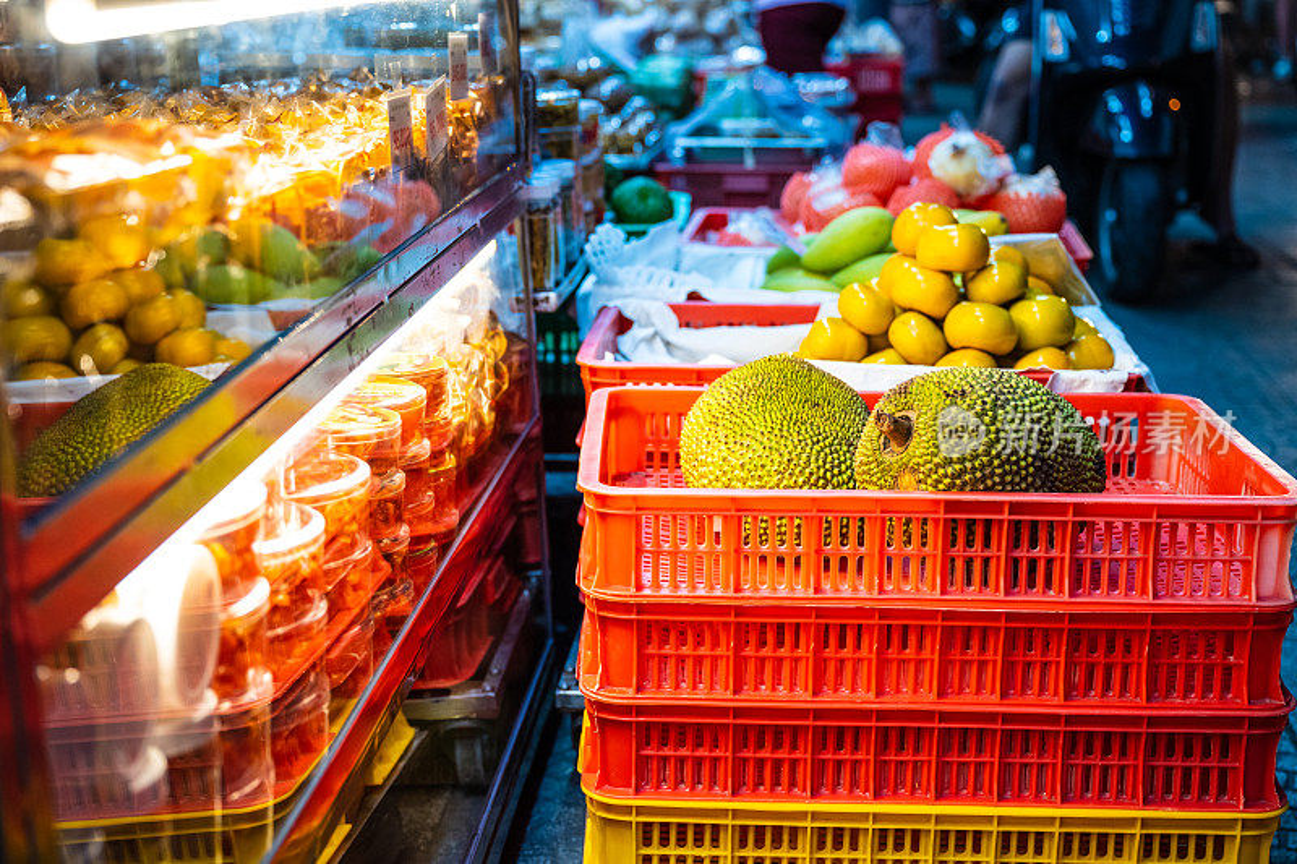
Query: Please estimate the real-world length of the clear plastic container seen at x=299, y=728, taking its longest visible dimension. [m] A rough figure will do.
Result: approximately 0.1 meters
Query: I'd like the real length of the red plastic crate seen at x=704, y=375, please. [m] A rough figure will do.
Result: approximately 0.6 meters
Query: Looking at this photo, what's the depth of the clear plastic container seen at x=299, y=728? [m] A rough figure will do.
Result: approximately 1.5 meters
